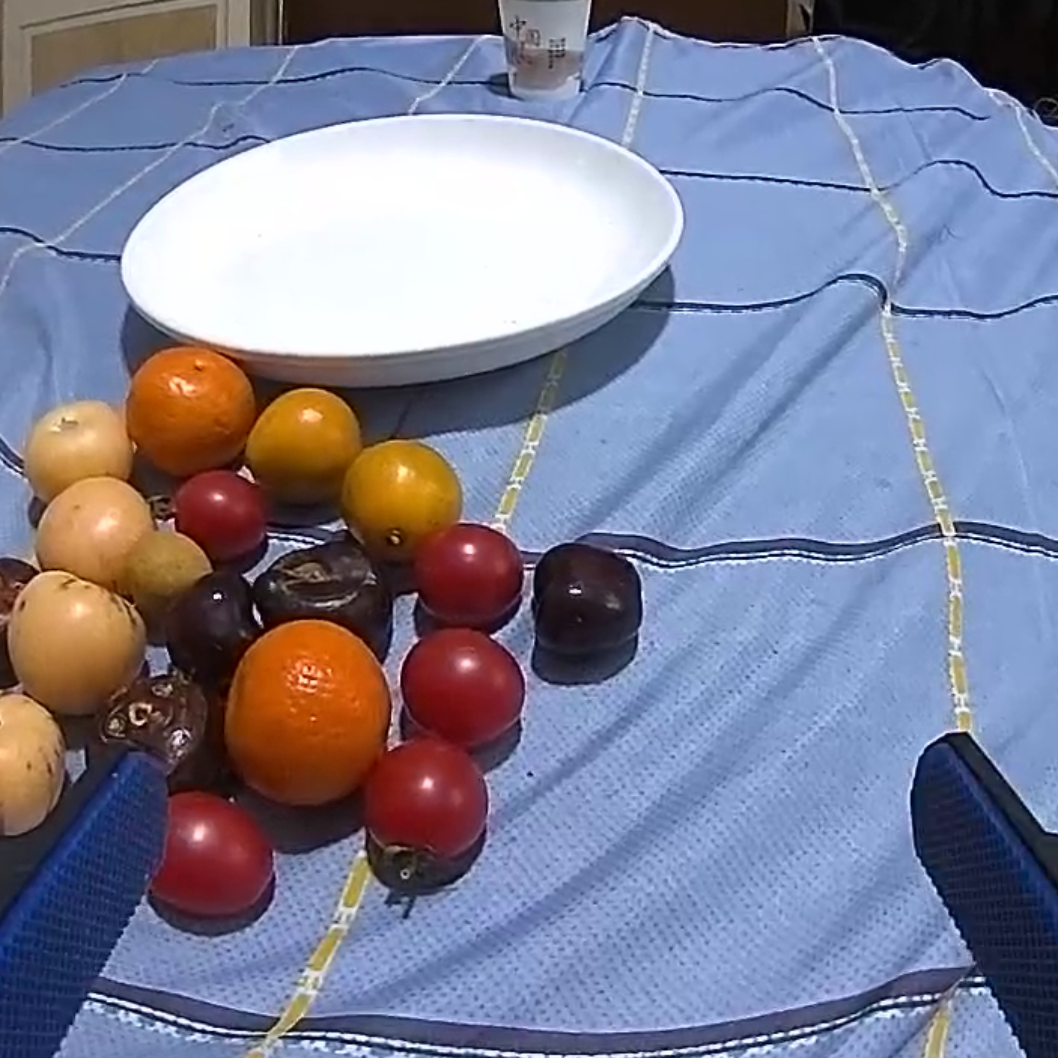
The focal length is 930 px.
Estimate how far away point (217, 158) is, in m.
0.57
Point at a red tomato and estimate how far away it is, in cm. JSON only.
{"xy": [459, 679], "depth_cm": 22.6}
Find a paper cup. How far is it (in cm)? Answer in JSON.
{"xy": [542, 20], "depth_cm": 59.9}
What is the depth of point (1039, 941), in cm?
7.2
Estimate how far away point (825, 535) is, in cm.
29.6
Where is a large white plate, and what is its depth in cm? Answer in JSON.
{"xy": [384, 250], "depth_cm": 43.8}
